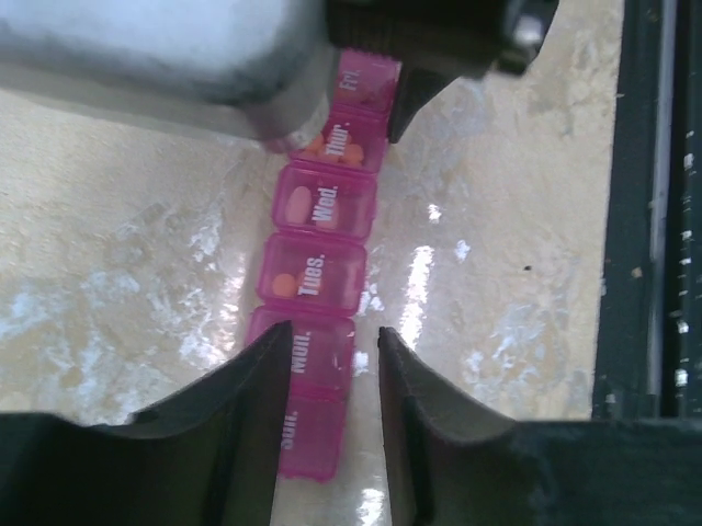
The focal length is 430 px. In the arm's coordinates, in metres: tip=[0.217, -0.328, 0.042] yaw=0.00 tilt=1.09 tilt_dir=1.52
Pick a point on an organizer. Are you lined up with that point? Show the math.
Organizer: pixel (313, 269)
Going straight down, the gripper lands at: (332, 339)
Gap right in the image ≈ -0.008 m
Gap up in the image ≈ 0.026 m
Image right, in the arm's axes = (cos(yaw), sin(yaw)) = (cos(0.00), sin(0.00)) = (1.000, 0.000)
Image up, in the arm's axes = (-sin(yaw), cos(yaw)) = (0.000, 1.000)
Move = gap right × image right + gap up × image up = -0.008 × (1.000, 0.000) + 0.026 × (0.000, 1.000) = (-0.008, 0.026) m
Goal = tip + move = (0.217, -0.328) + (-0.008, 0.026) = (0.209, -0.302) m
Distance to move = √((-0.008)² + 0.026²) = 0.027 m
Lined up (within 0.02 m)? 0.027 ≥ 0.02, so no
